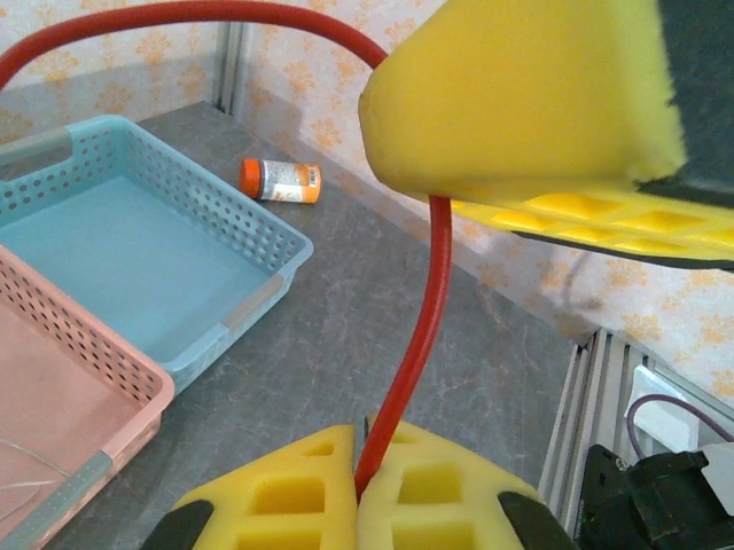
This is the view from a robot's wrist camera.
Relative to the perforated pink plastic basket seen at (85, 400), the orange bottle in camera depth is farther.
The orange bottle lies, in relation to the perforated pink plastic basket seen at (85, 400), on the right side of it in the image.
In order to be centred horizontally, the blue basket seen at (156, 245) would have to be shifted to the right.
